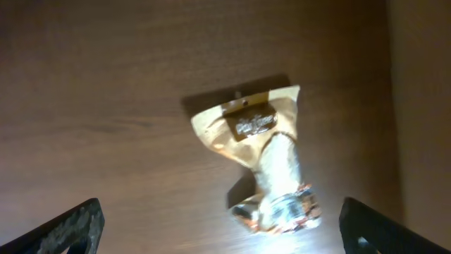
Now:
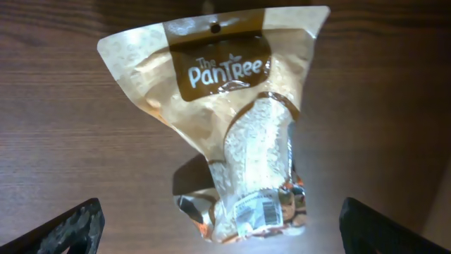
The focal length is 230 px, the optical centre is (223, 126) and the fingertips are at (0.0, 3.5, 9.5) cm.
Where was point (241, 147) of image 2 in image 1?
[268, 165]
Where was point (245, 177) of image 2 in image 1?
[274, 184]
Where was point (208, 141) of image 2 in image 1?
[251, 161]
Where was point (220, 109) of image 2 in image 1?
[254, 144]
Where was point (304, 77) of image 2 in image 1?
[295, 121]
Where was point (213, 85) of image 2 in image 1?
[249, 131]
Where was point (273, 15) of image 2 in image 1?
[272, 93]
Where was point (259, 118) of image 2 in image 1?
[276, 147]
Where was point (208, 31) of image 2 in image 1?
[241, 105]
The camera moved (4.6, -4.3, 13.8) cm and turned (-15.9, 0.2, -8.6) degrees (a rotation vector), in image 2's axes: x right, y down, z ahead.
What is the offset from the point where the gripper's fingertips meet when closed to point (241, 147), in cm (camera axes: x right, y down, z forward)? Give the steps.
Match in image 1: (268, 165)
Lens distortion: small
With the camera's turn undone = (268, 165) rotated by (15.9, -0.2, 8.6) degrees = (265, 107)
Parallax in y = 107 − 147 = -40 px
Pixels from centre = 107 − 126 = -19 px
Depth = (focal length × move down − pixels from centre × move ahead) / parallax = (230 × (-4.3) − (-19) × 13.8) / (-40) = (-989 − (-262.2)) / (-40) = -726.8 / (-40) = 18.2 cm
Right of the camera = (x − centre x) × depth / focal length = (241 − 223) × 18.2 / 230 = 1.4 cm
Down from the camera = (y − centre y) × depth / focal length = (147 − 126) × 18.2 / 230 = 1.7 cm
From the fingertips = (right, down, depth) − fingertips = (1.4, 1.7, 18.2) − (0.0, 3.5, 9.5) = (1.4, -1.8, 8.7) cm
If I closed now, would that point be between the fingertips? no
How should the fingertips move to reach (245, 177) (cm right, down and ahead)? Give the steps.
Match in image 1: (274, 184)
Lens distortion: small
With the camera's turn undone = (274, 184) rotated by (15.9, -0.2, 8.6) degrees = (267, 126)
Parallax in y = 126 − 177 = -51 px
Pixels from centre = 126 − 126 = 0 px
Depth = (focal length × move down − pixels from centre × move ahead) / parallax = (230 × (-4.3) − 0 × 13.8) / (-51) = (-989 − 0) / (-51) = -989 / (-51) = 19.4 cm
Right of the camera = (x − centre x) × depth / focal length = (245 − 223) × 19.4 / 230 = 1.9 cm
Down from the camera = (y − centre y) × depth / focal length = (177 − 126) × 19.4 / 230 = 4.3 cm
From the fingertips = (right, down, depth) − fingertips = (1.9, 4.3, 19.4) − (0.0, 3.5, 9.5) = (1.9, 0.8, 9.9) cm
If I closed now, would that point be between the fingertips? no
